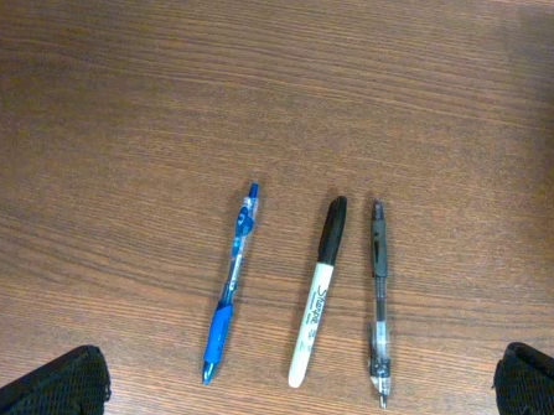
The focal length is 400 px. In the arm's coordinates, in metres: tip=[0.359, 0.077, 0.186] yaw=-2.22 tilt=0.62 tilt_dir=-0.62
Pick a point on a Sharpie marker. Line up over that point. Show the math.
Sharpie marker: at (336, 216)
Going straight down, the gripper lands at: (310, 317)
Error right in the image ~ 0.018 m
Error up in the image ~ 0.071 m
Image right, in the arm's axes = (cos(yaw), sin(yaw)) = (cos(-2.22), sin(-2.22)) = (-0.605, -0.797)
Image up, in the arm's axes = (-sin(yaw), cos(yaw)) = (0.797, -0.605)
Move = error right * image right + error up * image up = 0.018 * (-0.605, -0.797) + 0.071 * (0.797, -0.605) = (0.046, -0.057) m
New position = tip + move = (0.359, 0.077) + (0.046, -0.057) = (0.405, 0.020) m
Length of the move = sqrt(0.046**2 + (-0.057)**2) = 0.073 m
Already lined up (within 0.02 m)? 0.073 >= 0.02, so no
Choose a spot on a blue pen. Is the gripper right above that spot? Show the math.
Blue pen: at (246, 222)
Going straight down, the gripper lands at: (310, 317)
Error right in the image ~ -0.047 m
Error up in the image ~ 0.066 m
Image right, in the arm's axes = (cos(yaw), sin(yaw)) = (cos(-2.22), sin(-2.22)) = (-0.605, -0.797)
Image up, in the arm's axes = (-sin(yaw), cos(yaw)) = (0.797, -0.605)
Move = error right * image right + error up * image up = -0.047 * (-0.605, -0.797) + 0.066 * (0.797, -0.605) = (0.081, -0.002) m
New position = tip + move = (0.359, 0.077) + (0.081, -0.002) = (0.440, 0.075) m
Length of the move = sqrt(0.081**2 + (-0.002)**2) = 0.081 m
Lined up (within 0.02 m)? 0.081 >= 0.02, so no
